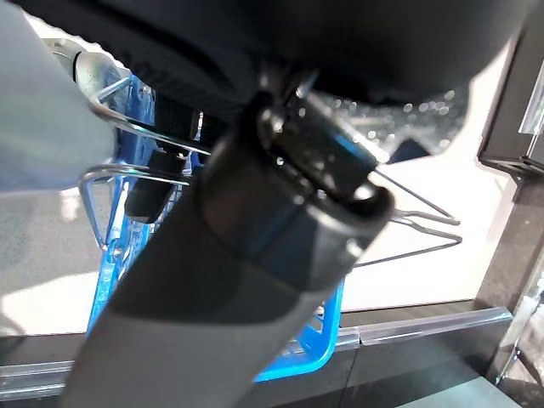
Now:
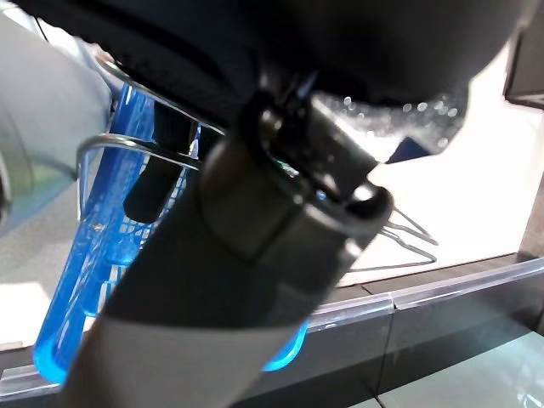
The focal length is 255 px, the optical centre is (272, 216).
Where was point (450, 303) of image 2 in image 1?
[410, 343]
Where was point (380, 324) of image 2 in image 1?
[345, 358]
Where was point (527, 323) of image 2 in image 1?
[477, 368]
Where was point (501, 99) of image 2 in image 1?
[475, 160]
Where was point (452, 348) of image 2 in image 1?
[408, 386]
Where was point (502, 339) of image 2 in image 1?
[453, 381]
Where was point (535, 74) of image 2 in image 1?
[507, 143]
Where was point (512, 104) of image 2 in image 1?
[484, 165]
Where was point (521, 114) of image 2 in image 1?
[490, 176]
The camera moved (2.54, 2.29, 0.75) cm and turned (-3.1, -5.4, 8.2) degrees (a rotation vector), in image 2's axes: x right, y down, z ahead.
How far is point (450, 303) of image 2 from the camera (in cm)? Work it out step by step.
Same point in image 1: (410, 343)
Lens distortion: small
Without the rotation = (410, 343) rotated by (3.1, 5.4, -8.2) degrees = (456, 310)
Disparity in y = 310 - 303 = 7 px, too small to triangulate
Depth ≈ 75.4 cm
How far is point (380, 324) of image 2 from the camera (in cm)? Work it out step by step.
Same point in image 1: (345, 358)
Lens distortion: small
Without the rotation = (345, 358) rotated by (3.1, 5.4, -8.2) degrees = (388, 332)
Disparity in x = 388 - 380 = 8 px, too small to triangulate
Depth ≈ 67.3 cm
